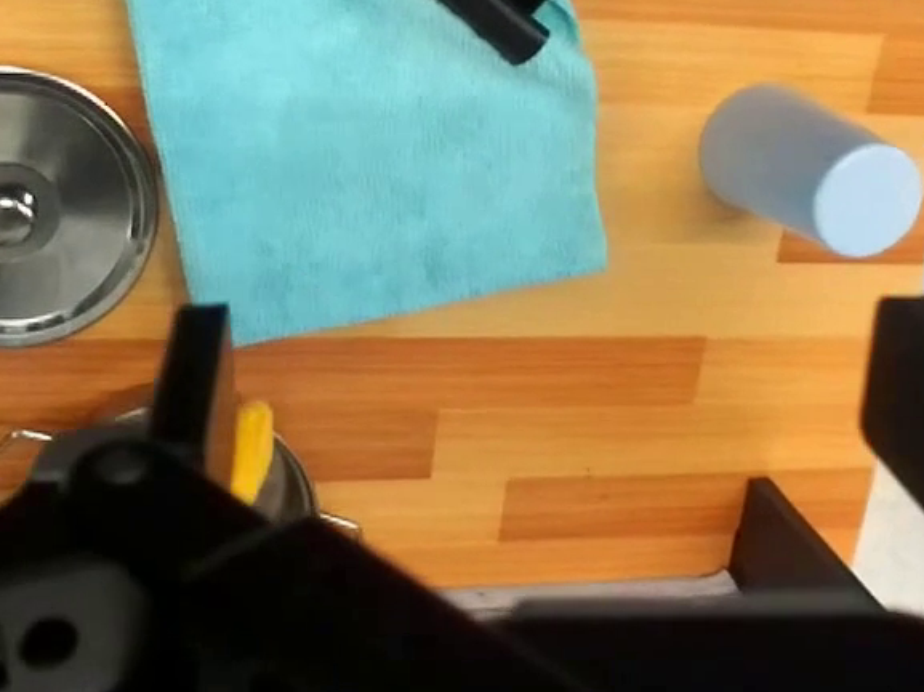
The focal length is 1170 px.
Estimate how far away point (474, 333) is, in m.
0.47
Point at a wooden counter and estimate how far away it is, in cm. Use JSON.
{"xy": [582, 388], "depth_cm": 48.3}
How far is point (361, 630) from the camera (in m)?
0.08
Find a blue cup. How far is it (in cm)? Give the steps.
Position in the image: (799, 173)
Edge pixels: (706, 121), (911, 223)
Apparent size = √((911 - 706)² + (223 - 121)²) = 229 px
True size ≈ 8.1 cm
Distance from the camera = focal length · true size / apparent size = 1170 · 8.1 / 229 = 41.4 cm
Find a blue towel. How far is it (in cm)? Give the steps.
Position in the image: (375, 132)
Edge pixels: (152, 130), (582, 44)
Apparent size = √((582 - 152)² + (130 - 44)²) = 439 px
True size ≈ 15.6 cm
Distance from the camera = focal length · true size / apparent size = 1170 · 15.6 / 439 = 41.6 cm
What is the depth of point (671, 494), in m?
0.51
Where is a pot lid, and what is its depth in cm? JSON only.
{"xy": [7, 207], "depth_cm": 40.5}
